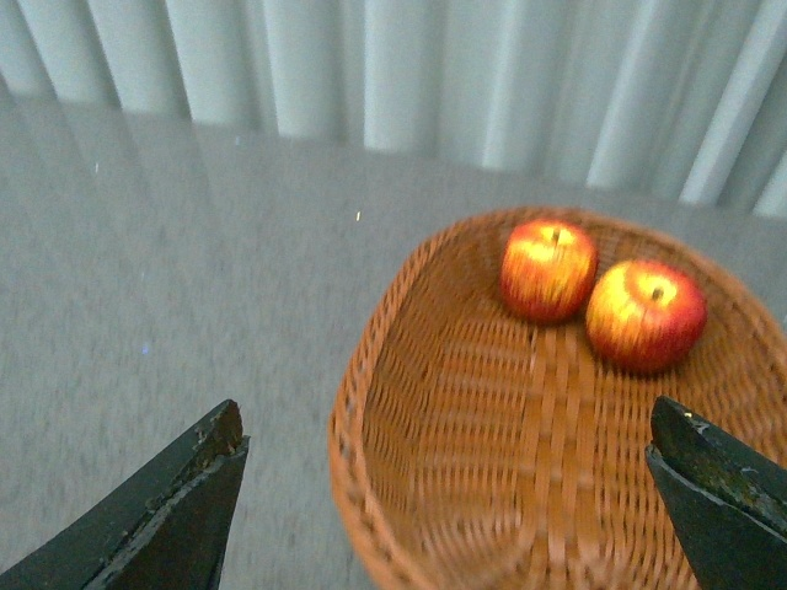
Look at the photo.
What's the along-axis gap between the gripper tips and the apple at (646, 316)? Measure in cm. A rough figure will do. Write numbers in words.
Seventeen centimetres.
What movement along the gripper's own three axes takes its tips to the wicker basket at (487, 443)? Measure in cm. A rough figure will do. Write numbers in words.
Five centimetres right, fifteen centimetres down, thirteen centimetres forward.
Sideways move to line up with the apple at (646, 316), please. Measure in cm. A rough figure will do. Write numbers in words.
Fourteen centimetres right.
